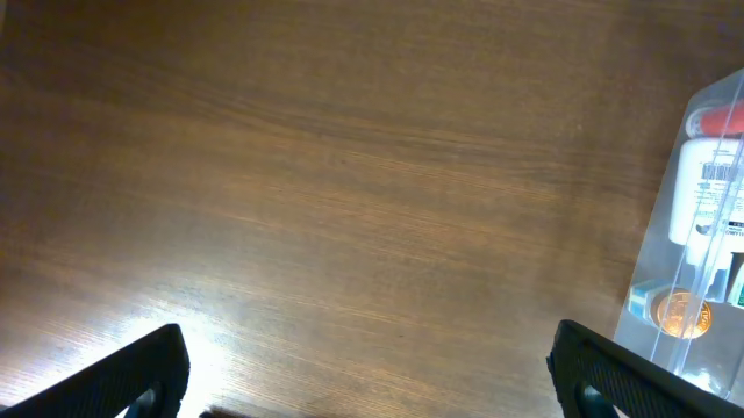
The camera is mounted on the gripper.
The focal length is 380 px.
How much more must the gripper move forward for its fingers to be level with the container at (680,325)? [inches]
6.6 inches
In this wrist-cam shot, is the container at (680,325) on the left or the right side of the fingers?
right
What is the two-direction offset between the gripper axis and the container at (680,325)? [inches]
right by 10.1 inches / down by 6.0 inches
